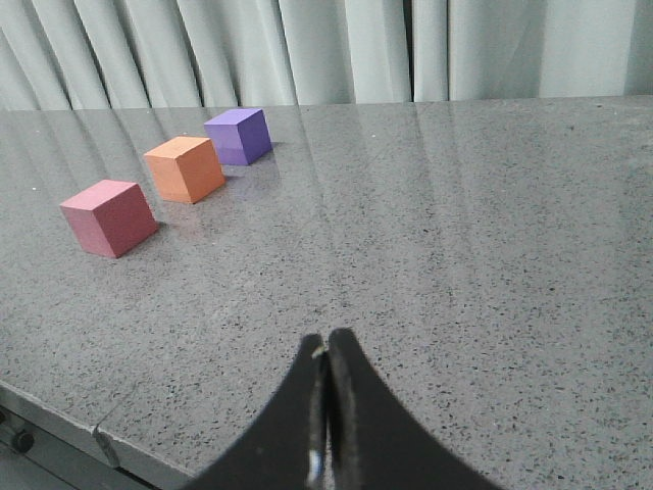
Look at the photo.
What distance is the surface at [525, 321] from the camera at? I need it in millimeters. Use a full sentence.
The surface at [525, 321] has a depth from the camera of 320 millimetres.
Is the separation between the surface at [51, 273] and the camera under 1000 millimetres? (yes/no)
Yes.
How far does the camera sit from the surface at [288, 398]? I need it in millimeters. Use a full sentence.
The distance from the camera to the surface at [288, 398] is 84 millimetres.
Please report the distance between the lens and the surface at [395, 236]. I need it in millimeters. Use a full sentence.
In camera coordinates, the surface at [395, 236] has a depth of 438 millimetres.
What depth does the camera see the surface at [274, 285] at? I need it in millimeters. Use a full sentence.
The z-distance from the camera to the surface at [274, 285] is 411 millimetres.
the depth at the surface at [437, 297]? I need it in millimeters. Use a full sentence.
Measured from the camera, the surface at [437, 297] is 356 millimetres away.
